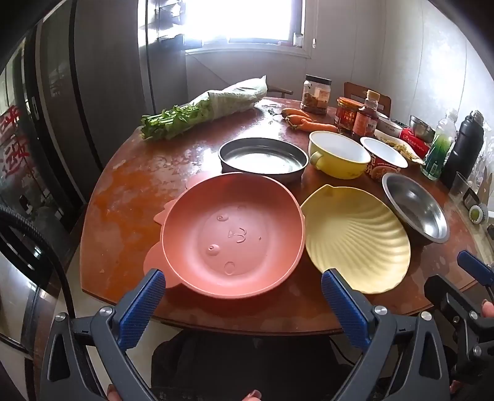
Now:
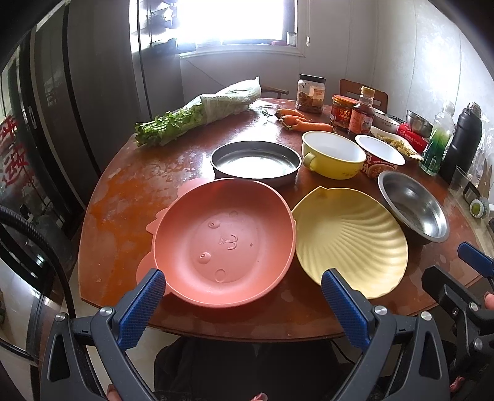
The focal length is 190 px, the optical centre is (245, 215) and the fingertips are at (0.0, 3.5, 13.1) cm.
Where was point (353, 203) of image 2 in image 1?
[359, 202]
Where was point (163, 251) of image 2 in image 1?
[171, 242]
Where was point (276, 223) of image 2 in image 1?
[285, 218]
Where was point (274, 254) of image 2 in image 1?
[283, 248]
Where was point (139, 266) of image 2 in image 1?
[146, 257]
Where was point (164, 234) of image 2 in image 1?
[172, 225]
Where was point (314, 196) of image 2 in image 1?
[321, 194]
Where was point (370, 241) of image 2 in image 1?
[374, 240]
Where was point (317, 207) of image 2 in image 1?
[324, 205]
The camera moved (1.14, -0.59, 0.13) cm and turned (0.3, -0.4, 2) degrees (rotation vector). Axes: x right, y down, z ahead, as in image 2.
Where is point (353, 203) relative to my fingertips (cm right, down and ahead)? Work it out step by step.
In image 1: (359, 202)
Lens distortion: too large to triangulate
Estimated depth ≈ 22.2 cm
Right of the camera ≈ 14.4 cm
Down from the camera ≈ -1.6 cm
From the fingertips = (right, down, depth) - fingertips = (14.4, -1.6, 22.2) - (0.0, 3.5, 13.1) = (14.4, -5.1, 9.1) cm
Between the fingers? no
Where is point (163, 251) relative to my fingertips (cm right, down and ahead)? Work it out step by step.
In image 1: (171, 242)
Lens distortion: too large to triangulate
Estimated depth ≈ 16.4 cm
Right of the camera ≈ -7.7 cm
Down from the camera ≈ 3.4 cm
From the fingertips = (right, down, depth) - fingertips = (-7.7, 3.4, 16.4) - (0.0, 3.5, 13.1) = (-7.7, -0.1, 3.3) cm
Between the fingers? no
